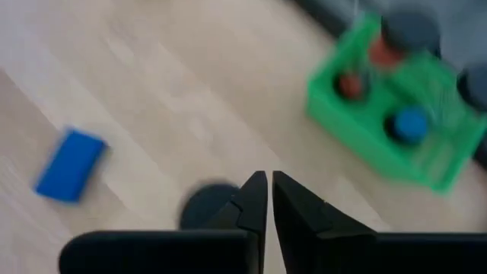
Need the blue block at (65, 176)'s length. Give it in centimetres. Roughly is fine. about 6 cm
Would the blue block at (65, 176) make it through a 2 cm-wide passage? no
